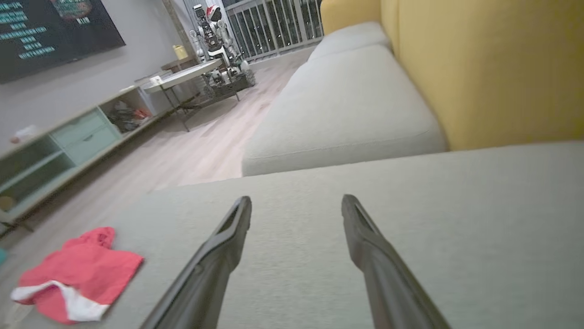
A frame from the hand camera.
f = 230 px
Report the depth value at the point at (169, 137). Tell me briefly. Looks like 2.28 m.
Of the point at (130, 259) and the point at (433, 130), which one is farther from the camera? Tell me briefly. The point at (433, 130) sits farther back.
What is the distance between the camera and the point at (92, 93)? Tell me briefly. Looks like 2.20 m.
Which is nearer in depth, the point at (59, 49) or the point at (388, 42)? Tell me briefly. The point at (388, 42), by the look of it.
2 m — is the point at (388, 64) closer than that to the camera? yep
